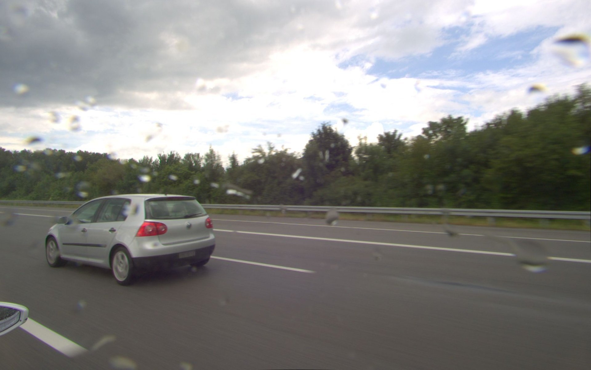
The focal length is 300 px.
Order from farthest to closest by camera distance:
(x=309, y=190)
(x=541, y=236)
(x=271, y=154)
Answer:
(x=271, y=154), (x=309, y=190), (x=541, y=236)

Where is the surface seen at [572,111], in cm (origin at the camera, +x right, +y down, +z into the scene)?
(1824, -504, 1994)

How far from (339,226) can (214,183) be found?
89.6 feet

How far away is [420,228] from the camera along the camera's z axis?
13360 mm

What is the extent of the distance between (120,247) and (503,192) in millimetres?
25233

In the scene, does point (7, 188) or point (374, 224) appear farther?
point (7, 188)

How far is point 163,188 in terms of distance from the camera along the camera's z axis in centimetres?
4246

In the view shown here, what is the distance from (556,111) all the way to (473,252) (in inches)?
727

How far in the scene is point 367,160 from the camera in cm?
3275

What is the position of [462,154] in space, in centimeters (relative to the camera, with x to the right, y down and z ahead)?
(1324, -275, 2401)

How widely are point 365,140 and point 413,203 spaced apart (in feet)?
36.1

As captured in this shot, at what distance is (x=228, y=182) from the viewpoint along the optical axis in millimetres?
35589

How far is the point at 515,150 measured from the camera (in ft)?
64.4

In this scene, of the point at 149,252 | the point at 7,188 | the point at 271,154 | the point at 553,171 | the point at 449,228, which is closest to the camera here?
the point at 149,252

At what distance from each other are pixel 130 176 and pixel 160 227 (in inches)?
1957

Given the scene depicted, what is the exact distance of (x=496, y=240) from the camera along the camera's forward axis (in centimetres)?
970

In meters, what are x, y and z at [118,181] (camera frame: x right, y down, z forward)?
(-28.80, -1.46, 48.95)

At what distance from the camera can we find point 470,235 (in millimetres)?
11007

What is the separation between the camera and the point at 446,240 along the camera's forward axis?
995 centimetres

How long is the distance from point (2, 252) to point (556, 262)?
13322 mm

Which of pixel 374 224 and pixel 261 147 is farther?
pixel 261 147

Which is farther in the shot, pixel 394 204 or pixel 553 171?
pixel 394 204

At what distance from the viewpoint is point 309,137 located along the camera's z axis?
42878 millimetres
